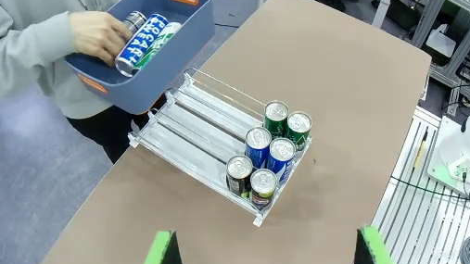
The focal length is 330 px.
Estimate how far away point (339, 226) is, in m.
0.722
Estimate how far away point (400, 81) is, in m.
0.950
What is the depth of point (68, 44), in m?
0.516
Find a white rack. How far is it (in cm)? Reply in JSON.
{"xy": [199, 128], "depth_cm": 81.9}
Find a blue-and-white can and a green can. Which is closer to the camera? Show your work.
Blue-and-white can: at (135, 49), depth ≈ 60.3 cm
Green can: at (298, 119), depth ≈ 68.8 cm
Compare the depths: 60.3 < 68.8
Closer to the camera: blue-and-white can
